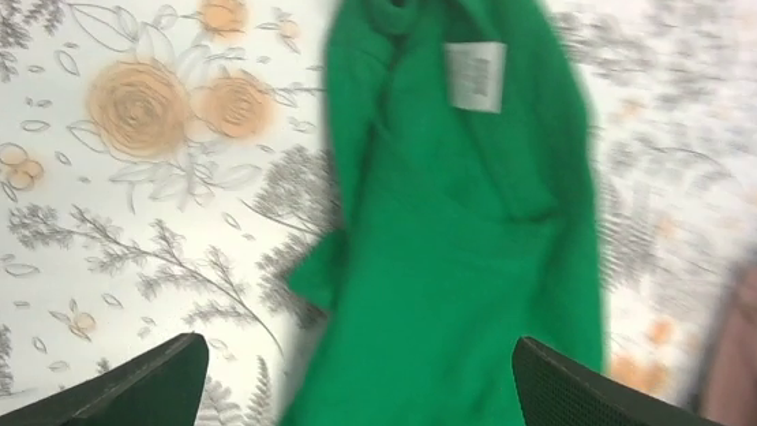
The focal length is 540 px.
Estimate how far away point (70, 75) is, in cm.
20.9
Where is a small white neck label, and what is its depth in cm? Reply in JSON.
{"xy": [475, 63], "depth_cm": 25.3}
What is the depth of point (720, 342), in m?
0.432
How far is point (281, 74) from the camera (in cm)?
24.5
